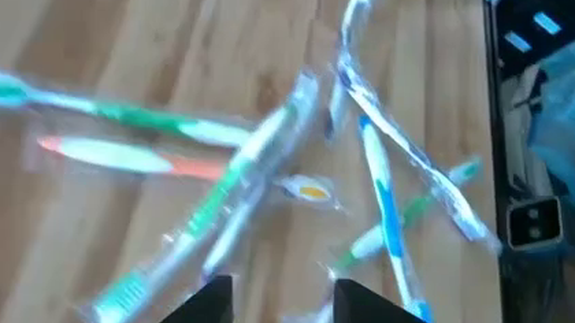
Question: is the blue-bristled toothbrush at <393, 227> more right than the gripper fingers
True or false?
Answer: True

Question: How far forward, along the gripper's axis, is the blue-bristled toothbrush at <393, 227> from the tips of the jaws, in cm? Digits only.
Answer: 20.3

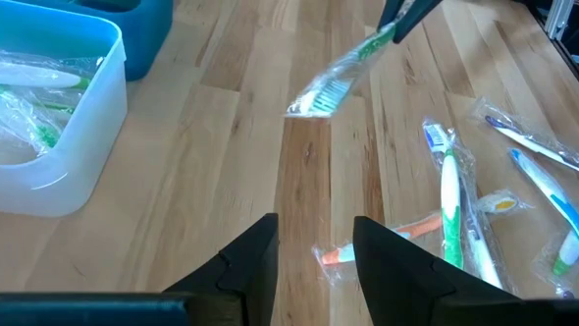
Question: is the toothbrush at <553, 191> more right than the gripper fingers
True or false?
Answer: True

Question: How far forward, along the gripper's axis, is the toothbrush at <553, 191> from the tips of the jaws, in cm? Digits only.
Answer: 17.6

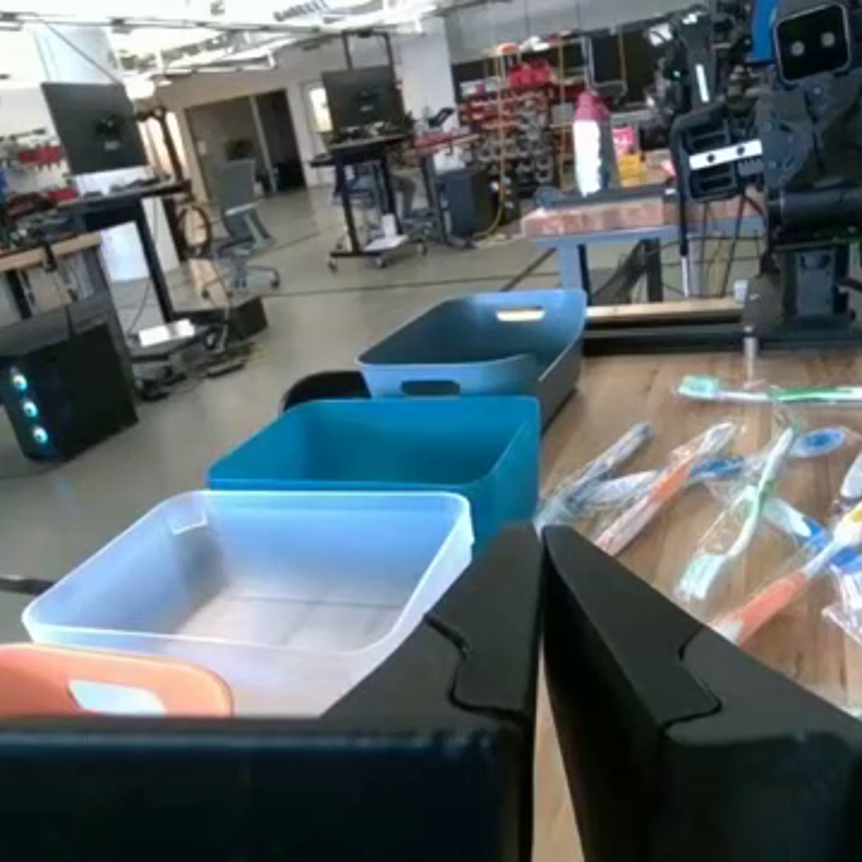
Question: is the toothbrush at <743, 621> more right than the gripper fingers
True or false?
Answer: True

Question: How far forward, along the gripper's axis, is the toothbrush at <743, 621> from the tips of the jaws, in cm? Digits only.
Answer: 21.6

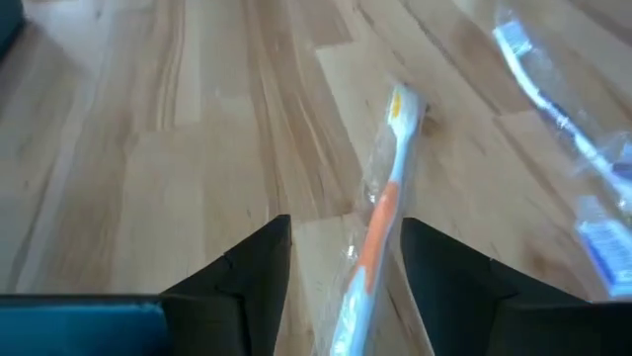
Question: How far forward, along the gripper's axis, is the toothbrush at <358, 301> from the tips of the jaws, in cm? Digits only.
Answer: 1.7

